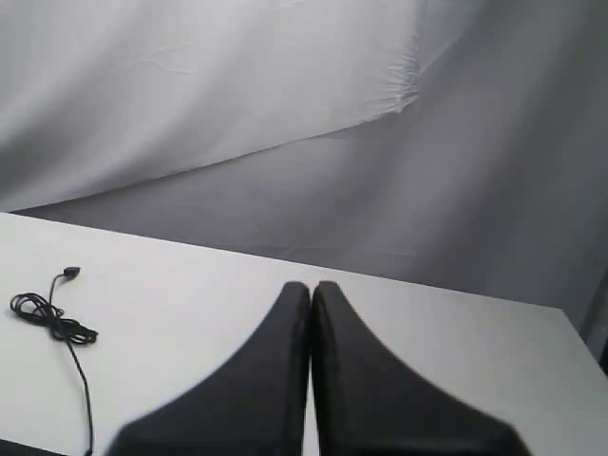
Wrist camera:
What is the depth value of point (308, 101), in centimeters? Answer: 85.3cm
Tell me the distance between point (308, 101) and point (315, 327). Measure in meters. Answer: 0.789m
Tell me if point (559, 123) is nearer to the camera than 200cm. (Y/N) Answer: Y
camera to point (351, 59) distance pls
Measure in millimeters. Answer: 815mm
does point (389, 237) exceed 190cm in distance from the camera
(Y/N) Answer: N
